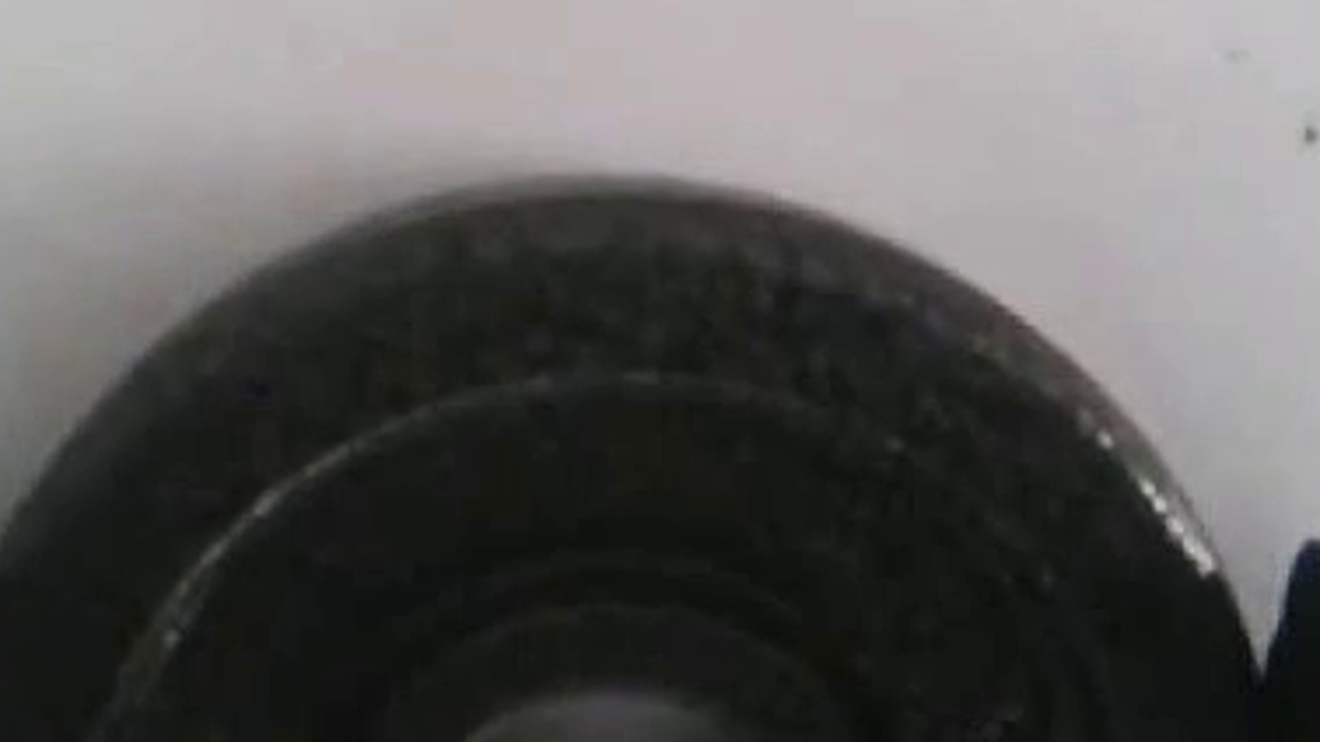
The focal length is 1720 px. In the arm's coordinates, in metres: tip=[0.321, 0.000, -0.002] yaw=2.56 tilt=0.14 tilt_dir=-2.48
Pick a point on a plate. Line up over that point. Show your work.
Plate: pixel (603, 733)
Where the gripper would land: (554, 657)
Gap right in the image ≈ 0.004 m
Gap up in the image ≈ -0.007 m
Image right, in the arm's axes = (cos(yaw), sin(yaw)) = (cos(2.56), sin(2.56)) = (-0.836, 0.549)
Image up, in the arm's axes = (-sin(yaw), cos(yaw)) = (-0.549, -0.836)
Move = gap right · image right + gap up · image up = 0.004 · (-0.836, 0.549) + (-0.007) · (-0.549, -0.836) = (0.000, 0.008) m
New position = tip + move = (0.321, 0.000) + (0.000, 0.008) = (0.321, 0.008) m
Distance to move = √(0.000² + 0.008²) = 0.008 m
Lined up before moving (within 0.02 m)? 0.008 < 0.02, so yes
